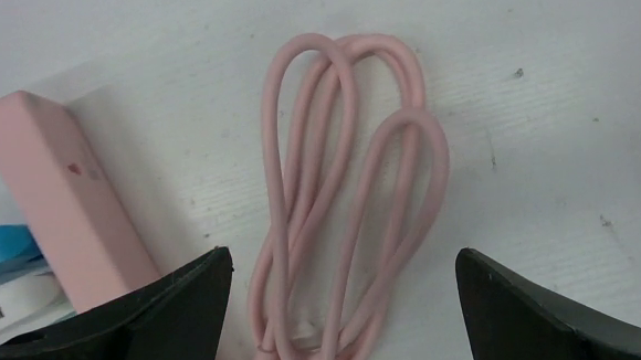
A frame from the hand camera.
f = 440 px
In the picture, is moving to the pink power strip at (40, 150) from the centre a move away from or towards the right edge?
Away from
With only leftward moves allowed in the camera's view, which of the pink power strip at (40, 150) or the pink socket strip at (302, 198) should be moved to close the gap between them?
The pink socket strip
